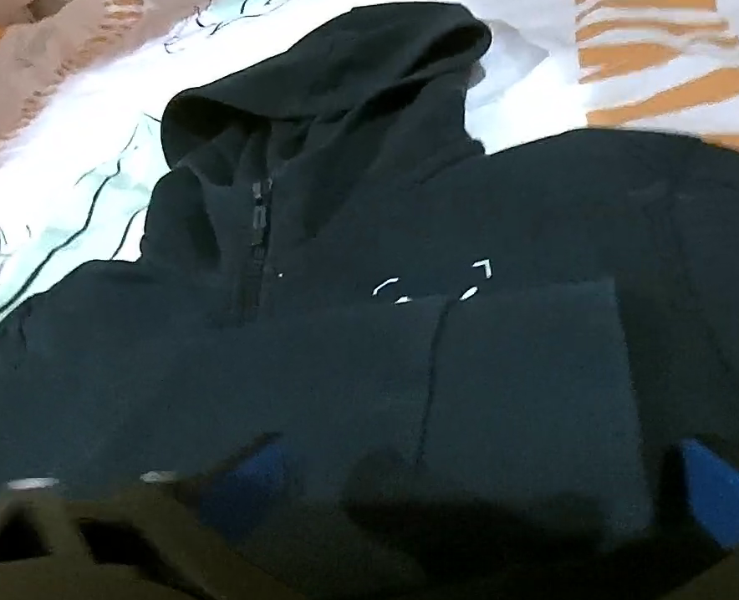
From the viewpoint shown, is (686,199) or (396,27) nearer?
(686,199)

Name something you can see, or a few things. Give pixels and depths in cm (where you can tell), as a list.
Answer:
- folded sleeve cuff (523, 383)
- hoodie (396, 268): 25.0 cm

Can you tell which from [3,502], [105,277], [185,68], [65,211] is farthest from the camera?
[185,68]

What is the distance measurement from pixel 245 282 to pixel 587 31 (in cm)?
26.6

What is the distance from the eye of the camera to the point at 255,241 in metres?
0.303

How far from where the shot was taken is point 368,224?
278 mm

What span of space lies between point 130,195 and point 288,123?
0.164 meters

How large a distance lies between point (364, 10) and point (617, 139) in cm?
27.6

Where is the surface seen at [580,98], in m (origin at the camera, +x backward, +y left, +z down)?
(-0.309, -0.109, -0.109)

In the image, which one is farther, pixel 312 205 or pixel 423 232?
pixel 312 205

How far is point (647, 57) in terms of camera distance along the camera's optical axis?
0.312 metres

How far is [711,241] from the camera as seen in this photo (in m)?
0.191

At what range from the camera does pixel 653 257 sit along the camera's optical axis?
195 mm

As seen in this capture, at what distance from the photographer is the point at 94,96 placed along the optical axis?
2.437 ft

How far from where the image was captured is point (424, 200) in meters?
0.273

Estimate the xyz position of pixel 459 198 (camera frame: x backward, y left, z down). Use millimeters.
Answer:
(-262, -38, -43)

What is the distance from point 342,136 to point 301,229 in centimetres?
6.4

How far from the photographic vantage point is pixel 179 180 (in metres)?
0.369
